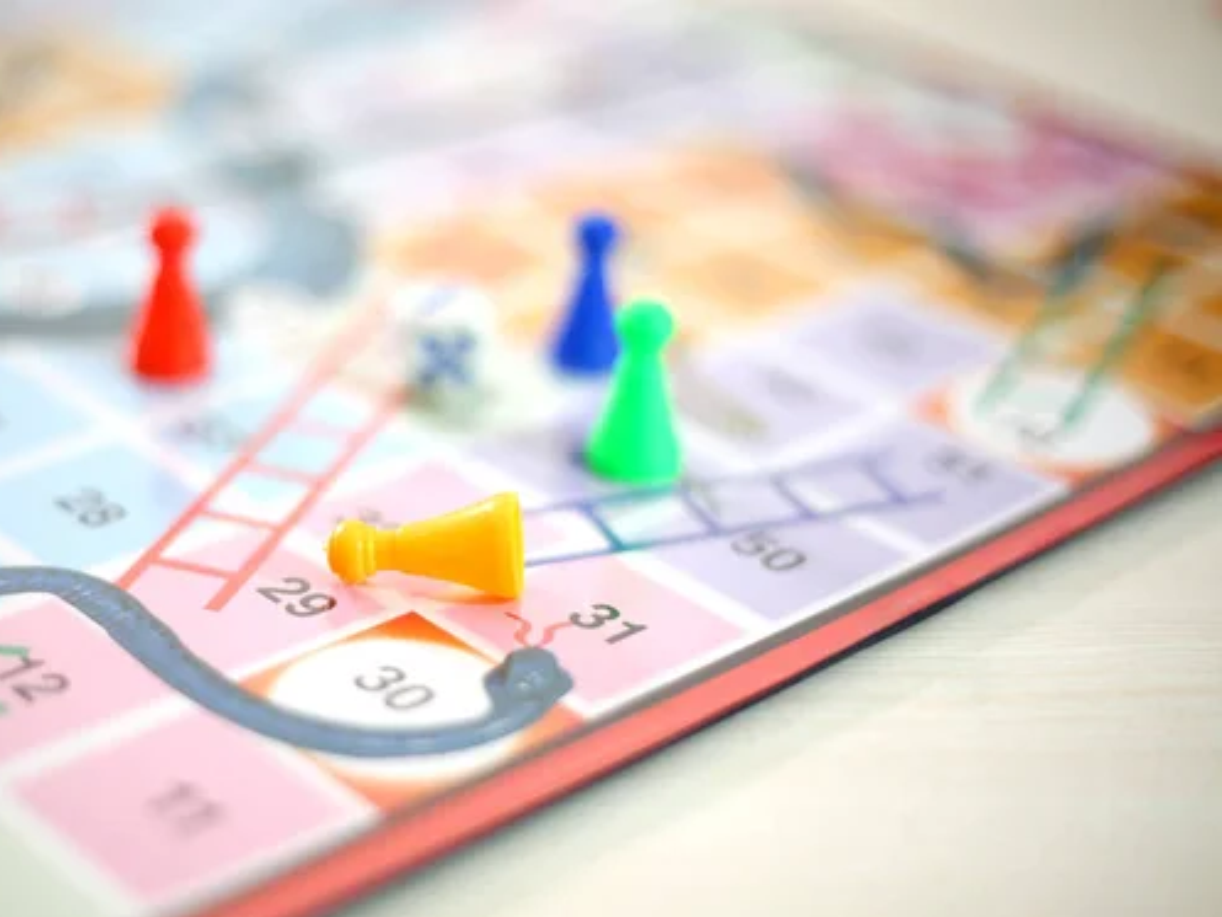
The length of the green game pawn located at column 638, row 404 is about 2.3 cm.
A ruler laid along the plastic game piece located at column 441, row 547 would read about 2.3 cm.
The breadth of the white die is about 1.2 cm.
